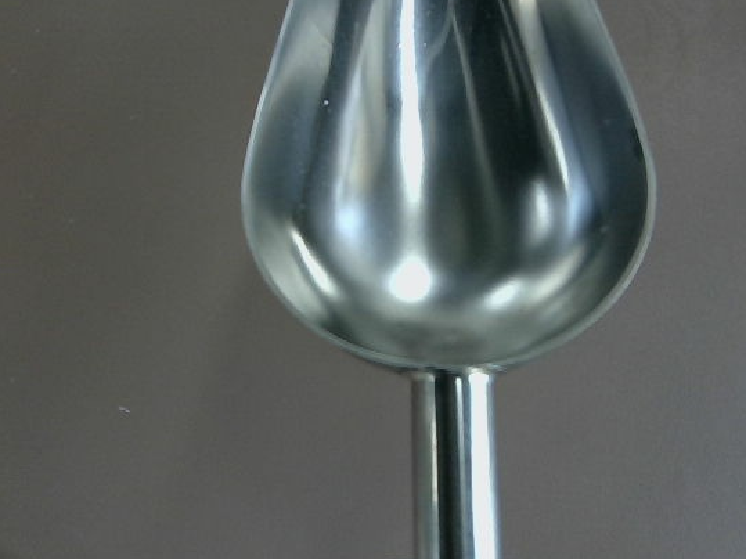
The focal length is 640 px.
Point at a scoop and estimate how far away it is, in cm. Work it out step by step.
Location: (449, 177)
Edge pixels: (253, 253), (641, 253)
Size in pixels = 641 - 253 = 388 px
True size ≈ 10.7 cm
Distance = focal length × true size / size in pixels = 640 × 10.7 / 388 = 17.6 cm
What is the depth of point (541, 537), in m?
0.268
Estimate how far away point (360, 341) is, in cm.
15.3
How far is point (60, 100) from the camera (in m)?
0.328
